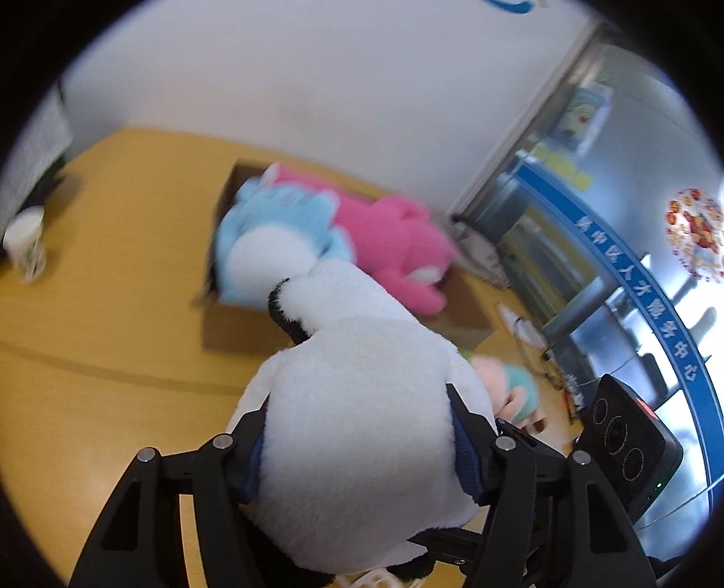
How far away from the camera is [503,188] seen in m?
0.988

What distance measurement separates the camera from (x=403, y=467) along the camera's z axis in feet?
0.270

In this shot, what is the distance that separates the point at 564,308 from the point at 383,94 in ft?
2.979

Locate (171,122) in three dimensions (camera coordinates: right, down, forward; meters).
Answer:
(-0.582, -0.577, 0.537)

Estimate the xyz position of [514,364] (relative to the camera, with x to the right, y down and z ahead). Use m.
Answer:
(0.350, 0.119, 0.571)

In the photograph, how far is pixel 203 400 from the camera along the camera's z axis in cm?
22.9

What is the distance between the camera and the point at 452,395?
103mm

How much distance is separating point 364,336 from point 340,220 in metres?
0.311

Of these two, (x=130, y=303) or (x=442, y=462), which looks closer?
(x=442, y=462)

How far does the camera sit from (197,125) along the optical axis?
584mm

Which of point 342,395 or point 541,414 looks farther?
point 541,414

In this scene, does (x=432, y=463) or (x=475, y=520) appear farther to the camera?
(x=475, y=520)

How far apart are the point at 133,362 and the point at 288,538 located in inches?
9.76

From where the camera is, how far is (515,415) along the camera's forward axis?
332mm

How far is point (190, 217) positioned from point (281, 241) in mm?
247

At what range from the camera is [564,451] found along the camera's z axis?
448mm

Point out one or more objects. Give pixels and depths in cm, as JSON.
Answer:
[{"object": "open cardboard box", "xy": [235, 326], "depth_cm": 24.4}, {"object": "blue plush", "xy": [267, 226], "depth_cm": 26.9}, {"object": "pink plush", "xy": [394, 240], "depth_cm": 43.4}]

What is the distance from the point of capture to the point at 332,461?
0.082 meters
